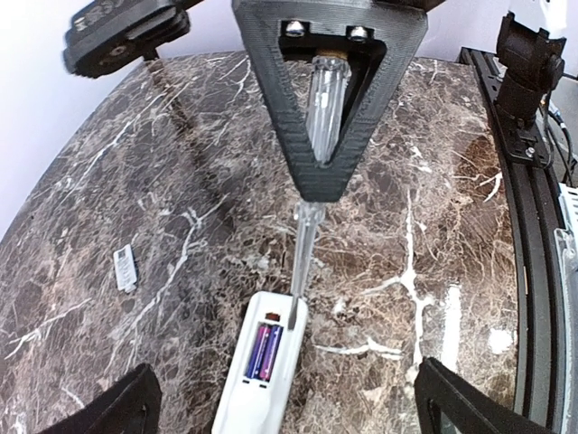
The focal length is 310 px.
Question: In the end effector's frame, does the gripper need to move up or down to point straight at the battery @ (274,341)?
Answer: Move the gripper down.

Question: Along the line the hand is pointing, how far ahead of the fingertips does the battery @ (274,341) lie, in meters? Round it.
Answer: Around 0.10 meters to go.

